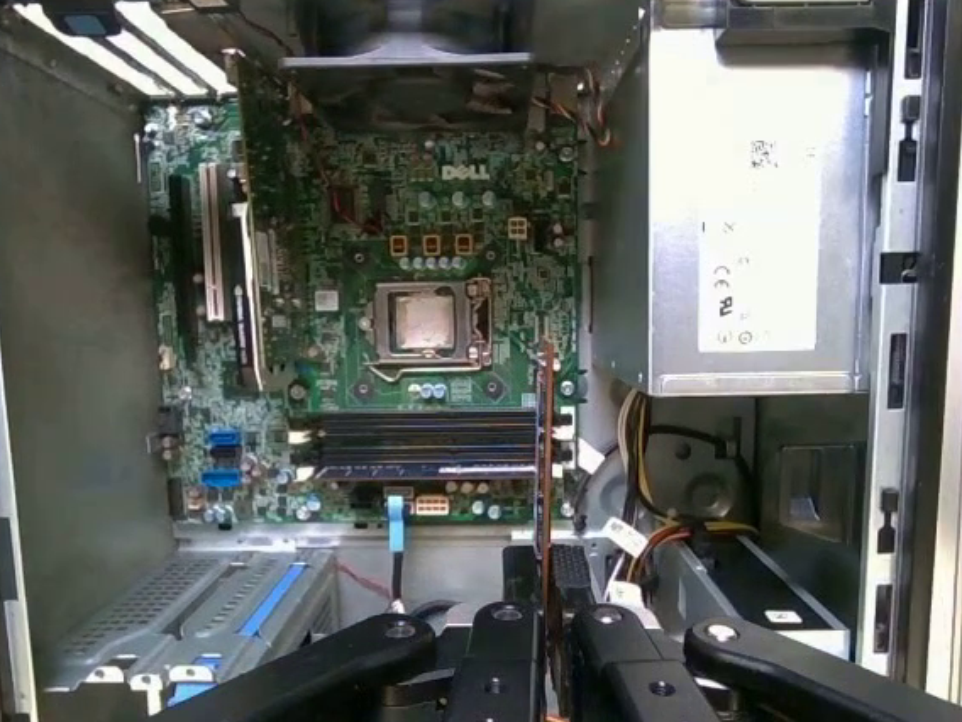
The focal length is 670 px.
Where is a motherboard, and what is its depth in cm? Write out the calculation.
Position in the image: (366, 292)
Endpoints: (157, 296), (580, 289)
Span in the image = sqrt((580 - 157)^2 + (296 - 289)^2) = 423 px
Actual span: about 24.5 cm
Distance from the camera = focal length * actual span / span in the image = 670 * 24.5 / 423 = 38.8 cm
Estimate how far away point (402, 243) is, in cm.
37.7
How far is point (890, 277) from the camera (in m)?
0.231
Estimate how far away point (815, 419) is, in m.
0.302
